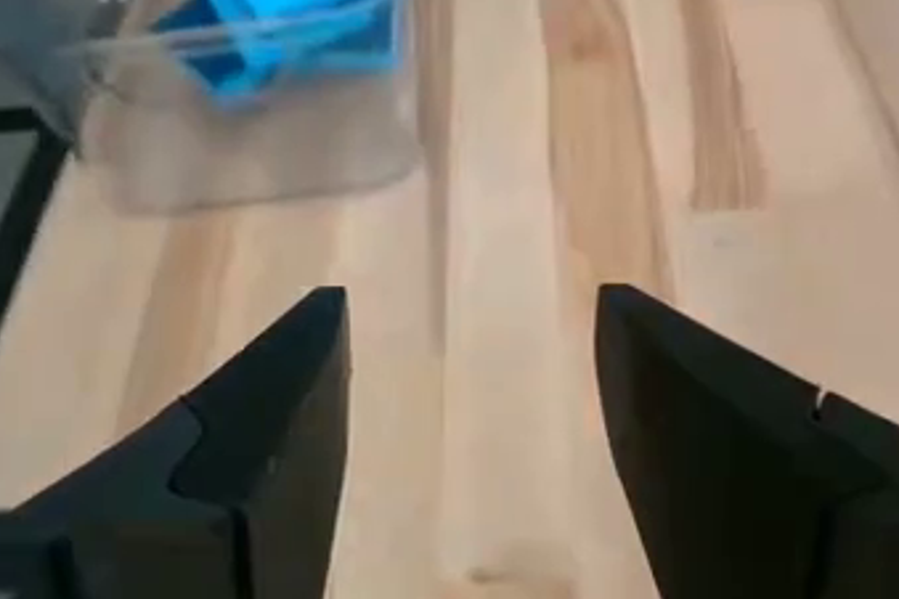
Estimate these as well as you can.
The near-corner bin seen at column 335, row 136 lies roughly 29.4 cm from the fingertips.
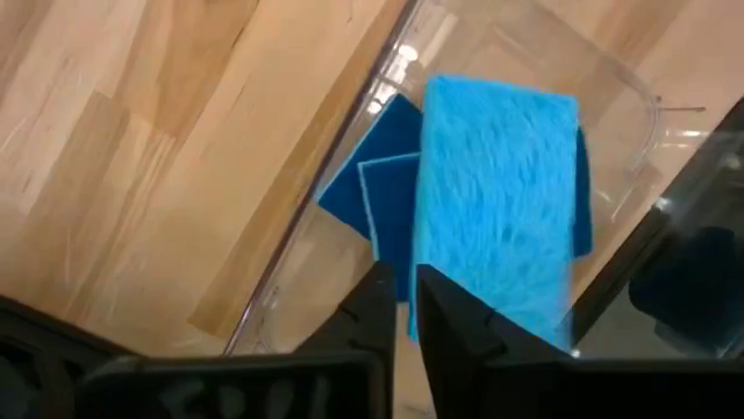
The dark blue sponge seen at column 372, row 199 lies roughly 6.1 cm from the fingertips.
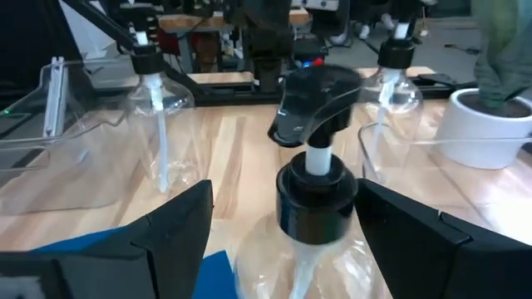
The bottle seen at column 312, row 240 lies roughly 2.0 cm from the fingertips.
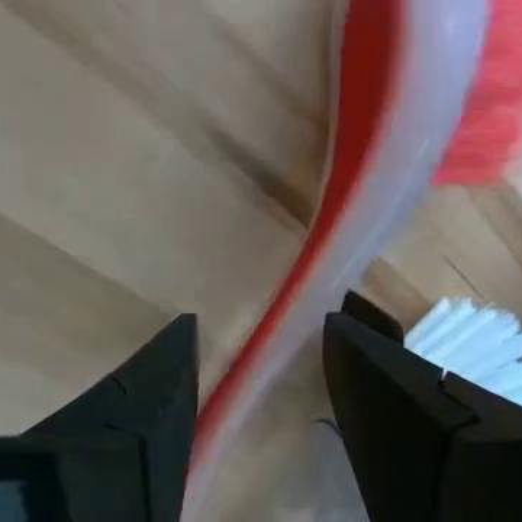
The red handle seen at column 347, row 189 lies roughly 4.2 cm from the fingertips.
